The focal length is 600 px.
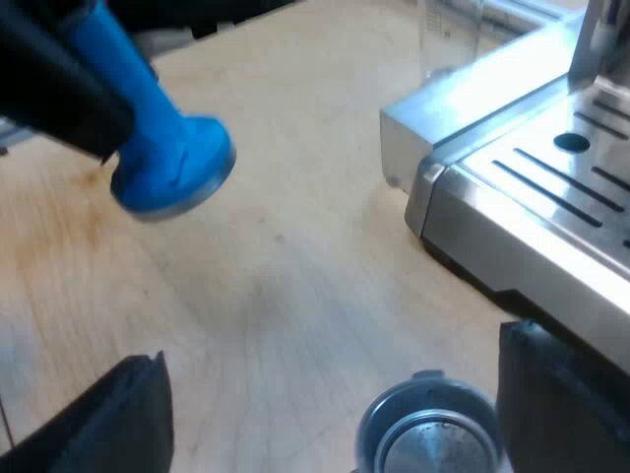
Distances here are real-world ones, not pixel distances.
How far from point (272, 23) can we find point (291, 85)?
0.125 meters

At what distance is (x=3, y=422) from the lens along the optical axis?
0.307 meters

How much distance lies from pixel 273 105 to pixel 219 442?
0.293 metres

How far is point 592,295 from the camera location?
25.8 cm

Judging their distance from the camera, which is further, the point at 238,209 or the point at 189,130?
the point at 238,209

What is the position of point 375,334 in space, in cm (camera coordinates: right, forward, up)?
(2.7, 31.8, -4.6)

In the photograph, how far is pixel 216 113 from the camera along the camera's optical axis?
1.617ft

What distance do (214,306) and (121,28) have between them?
0.577ft

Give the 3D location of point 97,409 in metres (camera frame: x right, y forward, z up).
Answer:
(-0.031, 0.084, -0.022)

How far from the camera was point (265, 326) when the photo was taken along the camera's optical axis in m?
0.330

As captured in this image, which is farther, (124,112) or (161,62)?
(161,62)

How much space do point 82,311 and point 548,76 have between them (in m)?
0.316

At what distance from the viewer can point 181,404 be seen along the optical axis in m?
0.301

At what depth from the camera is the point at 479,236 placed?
11.89 inches

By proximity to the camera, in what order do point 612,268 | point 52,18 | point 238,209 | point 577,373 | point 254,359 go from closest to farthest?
point 577,373, point 52,18, point 612,268, point 254,359, point 238,209

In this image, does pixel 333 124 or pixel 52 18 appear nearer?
pixel 52 18

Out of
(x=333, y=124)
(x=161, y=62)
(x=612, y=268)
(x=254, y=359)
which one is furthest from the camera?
(x=161, y=62)

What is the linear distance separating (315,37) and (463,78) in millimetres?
222

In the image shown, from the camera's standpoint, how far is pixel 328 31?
1.880 feet

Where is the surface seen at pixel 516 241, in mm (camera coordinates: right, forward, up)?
(90, 284, 2)

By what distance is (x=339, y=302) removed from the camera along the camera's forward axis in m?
0.336

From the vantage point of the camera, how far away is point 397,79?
49.7cm
